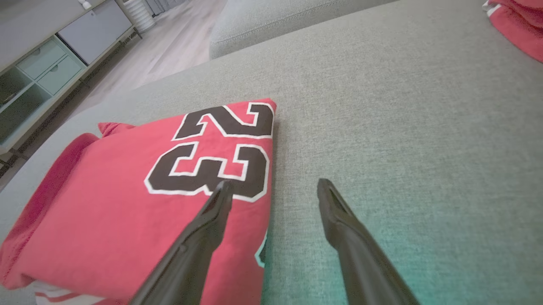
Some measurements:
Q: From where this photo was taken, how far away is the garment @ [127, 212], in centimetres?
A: 12.1 cm
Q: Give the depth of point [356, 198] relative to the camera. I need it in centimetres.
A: 12.5 cm
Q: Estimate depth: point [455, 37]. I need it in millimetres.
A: 176 mm
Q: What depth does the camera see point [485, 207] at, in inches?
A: 4.0 in
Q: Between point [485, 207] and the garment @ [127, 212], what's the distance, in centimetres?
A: 19.6 cm
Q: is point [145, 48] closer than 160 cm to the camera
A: No
